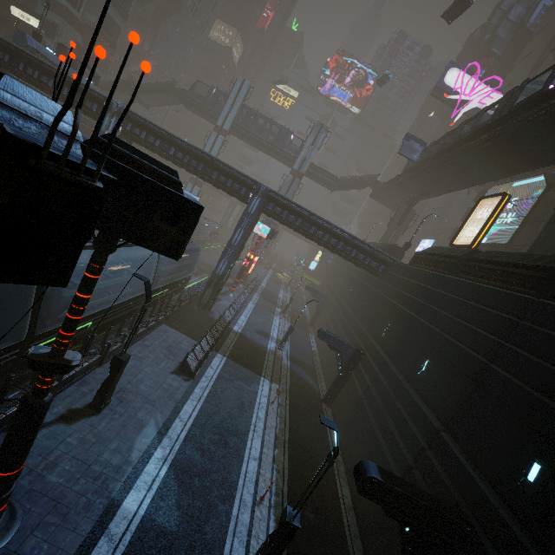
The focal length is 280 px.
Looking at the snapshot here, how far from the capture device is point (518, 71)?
183 ft

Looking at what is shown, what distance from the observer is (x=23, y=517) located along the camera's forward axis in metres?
7.19

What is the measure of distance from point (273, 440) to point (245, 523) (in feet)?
14.9

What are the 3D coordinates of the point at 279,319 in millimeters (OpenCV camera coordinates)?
(268, 5200, 34312)

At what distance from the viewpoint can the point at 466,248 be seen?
18078 mm

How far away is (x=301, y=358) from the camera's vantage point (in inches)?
1039

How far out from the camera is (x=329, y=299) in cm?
3750

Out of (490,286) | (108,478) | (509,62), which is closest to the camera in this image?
(108,478)

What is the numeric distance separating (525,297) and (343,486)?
12.0 meters

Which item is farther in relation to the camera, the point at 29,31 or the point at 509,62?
the point at 509,62

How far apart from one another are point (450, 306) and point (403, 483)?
29.1ft

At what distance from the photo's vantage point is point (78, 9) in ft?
155

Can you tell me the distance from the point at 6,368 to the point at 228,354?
485 inches

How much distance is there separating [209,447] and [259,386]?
6640mm

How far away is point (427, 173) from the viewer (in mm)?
31703

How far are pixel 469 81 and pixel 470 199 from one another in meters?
24.0

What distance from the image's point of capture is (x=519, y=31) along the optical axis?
65250 millimetres

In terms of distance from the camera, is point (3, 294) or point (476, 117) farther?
point (476, 117)

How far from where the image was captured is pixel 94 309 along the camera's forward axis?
14055 millimetres

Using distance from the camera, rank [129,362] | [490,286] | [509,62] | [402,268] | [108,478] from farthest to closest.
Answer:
[509,62], [402,268], [129,362], [490,286], [108,478]

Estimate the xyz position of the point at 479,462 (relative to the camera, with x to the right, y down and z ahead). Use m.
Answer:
(6.54, 5.98, 8.97)

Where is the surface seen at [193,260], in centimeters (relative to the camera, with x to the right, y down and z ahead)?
(-773, -156, 2562)
